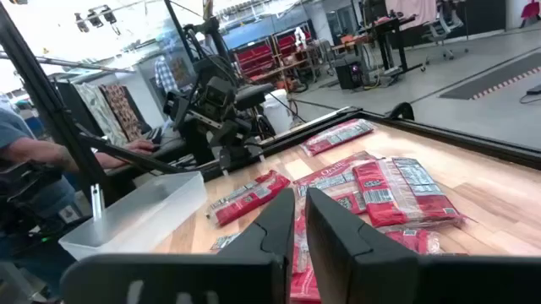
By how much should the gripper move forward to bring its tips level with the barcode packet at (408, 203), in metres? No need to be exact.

0.20

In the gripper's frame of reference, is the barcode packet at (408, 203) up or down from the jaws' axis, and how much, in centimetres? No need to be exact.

12 down

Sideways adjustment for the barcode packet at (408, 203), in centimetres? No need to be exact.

16 right

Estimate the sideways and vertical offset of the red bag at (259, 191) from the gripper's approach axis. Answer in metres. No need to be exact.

0.03 left; 0.20 down

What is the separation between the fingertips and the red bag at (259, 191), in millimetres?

421

